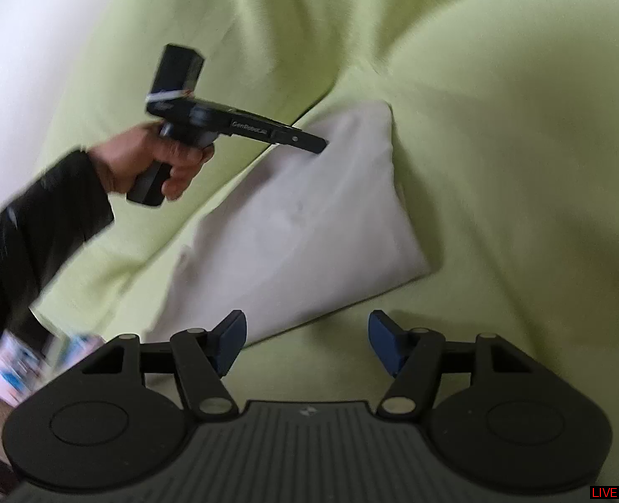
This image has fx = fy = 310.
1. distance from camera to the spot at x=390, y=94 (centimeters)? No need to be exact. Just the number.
28
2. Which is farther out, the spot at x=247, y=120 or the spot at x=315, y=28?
spot at x=315, y=28
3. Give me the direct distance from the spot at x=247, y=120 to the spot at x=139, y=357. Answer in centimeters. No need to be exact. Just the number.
25
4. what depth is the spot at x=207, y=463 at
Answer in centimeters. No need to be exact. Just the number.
4
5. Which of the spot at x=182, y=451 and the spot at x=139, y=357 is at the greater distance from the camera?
spot at x=139, y=357
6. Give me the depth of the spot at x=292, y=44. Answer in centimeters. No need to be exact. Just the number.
36
